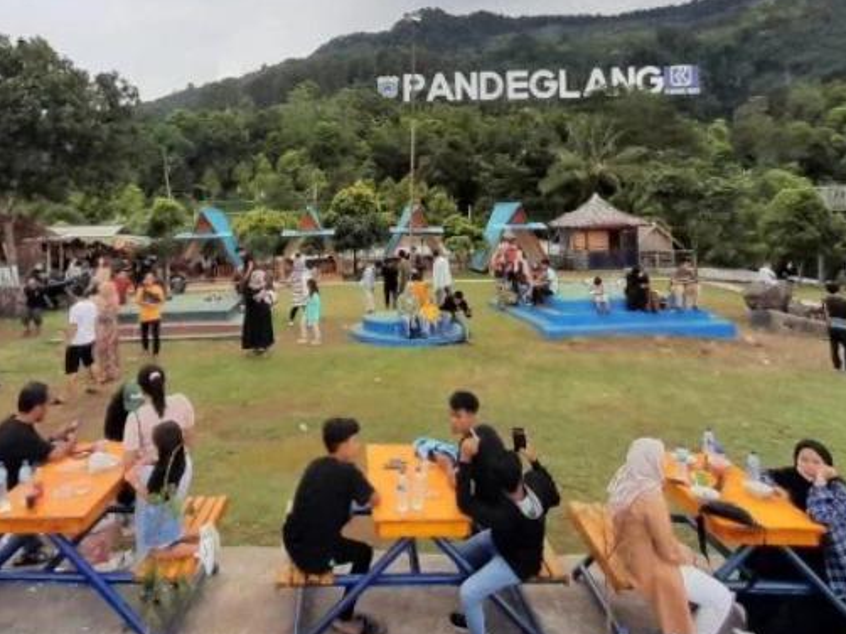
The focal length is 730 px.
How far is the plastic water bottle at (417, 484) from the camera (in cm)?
405.5
